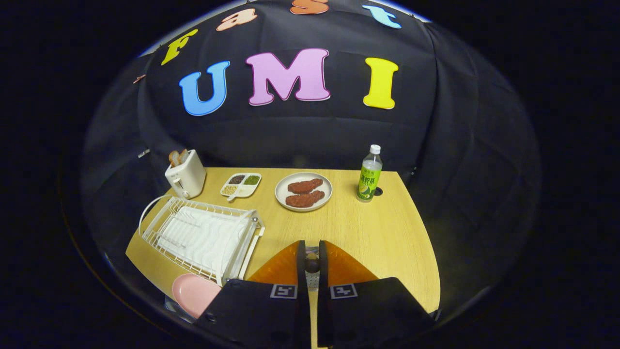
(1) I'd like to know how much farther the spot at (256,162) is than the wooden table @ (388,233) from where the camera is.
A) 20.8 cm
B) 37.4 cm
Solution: B
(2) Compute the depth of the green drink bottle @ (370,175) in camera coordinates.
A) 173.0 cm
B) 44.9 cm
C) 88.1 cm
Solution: B
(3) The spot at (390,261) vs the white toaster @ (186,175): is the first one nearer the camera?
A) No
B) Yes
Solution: B
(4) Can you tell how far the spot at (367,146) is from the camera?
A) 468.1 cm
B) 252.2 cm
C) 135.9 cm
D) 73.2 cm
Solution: D
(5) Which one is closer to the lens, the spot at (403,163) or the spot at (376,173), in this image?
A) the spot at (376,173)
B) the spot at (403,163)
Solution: A
